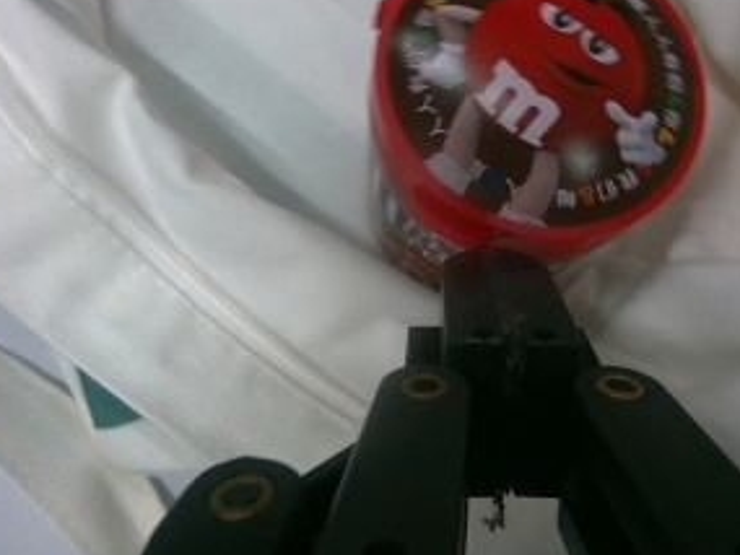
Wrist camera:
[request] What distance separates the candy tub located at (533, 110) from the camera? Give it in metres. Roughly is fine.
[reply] 0.10 m
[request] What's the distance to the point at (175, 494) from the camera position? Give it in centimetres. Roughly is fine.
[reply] 16 cm
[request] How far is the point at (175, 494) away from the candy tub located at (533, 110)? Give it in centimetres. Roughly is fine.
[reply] 13 cm
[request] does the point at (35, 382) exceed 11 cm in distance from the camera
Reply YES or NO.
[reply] YES
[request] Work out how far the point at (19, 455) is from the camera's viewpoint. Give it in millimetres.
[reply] 161 mm
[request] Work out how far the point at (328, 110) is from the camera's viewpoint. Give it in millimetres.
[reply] 182 mm
